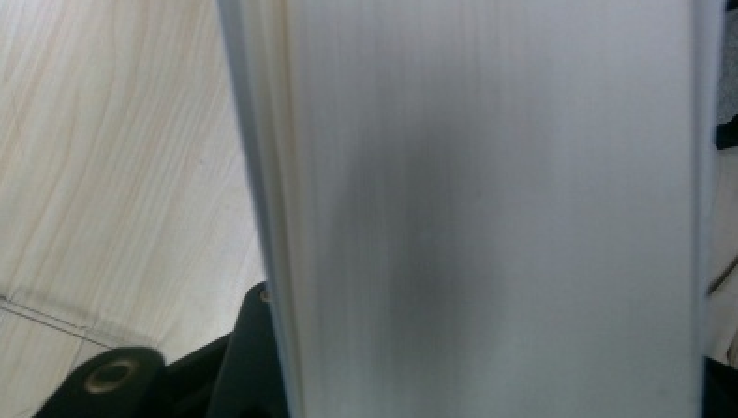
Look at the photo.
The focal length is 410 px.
**Question:** distance from camera to the white page block at (487, 203) (millimetres)? Return JSON.
**Answer:** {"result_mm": 57}

**Question:** distance camera the spot at (221, 45)
Measure in millimetres. Return JSON.
**Answer:** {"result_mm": 277}

**Question:** closer to camera: the spot at (439, 42) or the spot at (59, 74)? Return JSON.
**Answer:** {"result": "spot at (439, 42)"}

**Question:** How far from the camera would you say the spot at (229, 317) is (millimetres)? Return JSON.
**Answer:** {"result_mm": 270}

**Question:** How far does the spot at (221, 45) sit from the white page block at (487, 203) (millimetres)? Return JSON.
**Answer:** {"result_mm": 272}

**Question:** The spot at (81, 4) is how far from the camera (millimetres)? Return JSON.
**Answer:** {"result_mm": 276}

